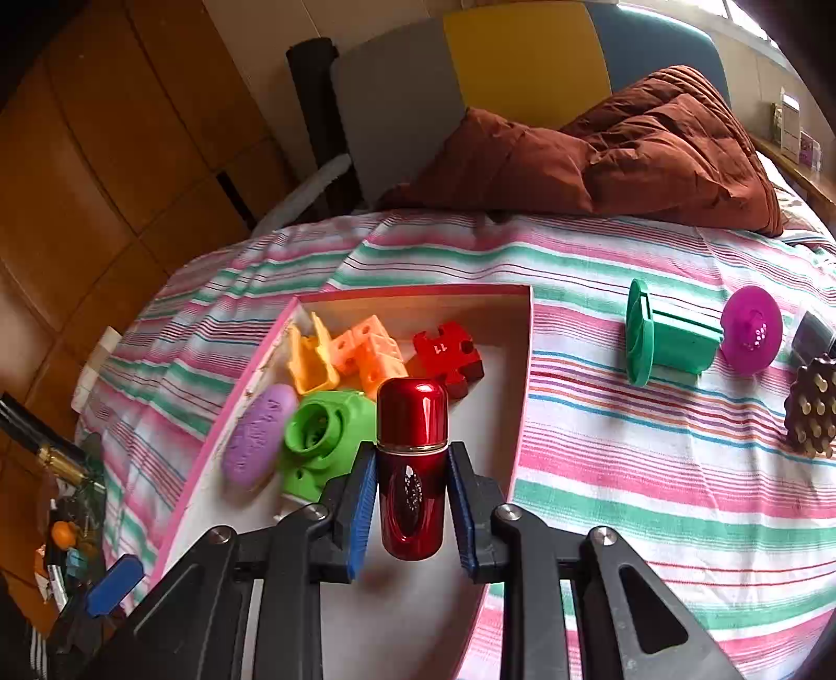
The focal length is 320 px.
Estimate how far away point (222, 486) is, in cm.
19.3
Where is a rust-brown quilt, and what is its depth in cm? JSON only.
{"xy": [627, 152], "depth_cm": 20.7}
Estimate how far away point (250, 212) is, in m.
1.030
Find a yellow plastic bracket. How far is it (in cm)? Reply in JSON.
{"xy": [311, 361], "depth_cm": 21.0}
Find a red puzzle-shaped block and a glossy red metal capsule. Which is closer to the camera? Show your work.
Red puzzle-shaped block: at (450, 356), depth ≈ 18.2 cm
Glossy red metal capsule: at (413, 471), depth ≈ 10.7 cm
Comparison: 10.7 < 18.2
Answer: glossy red metal capsule
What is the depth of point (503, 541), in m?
0.072
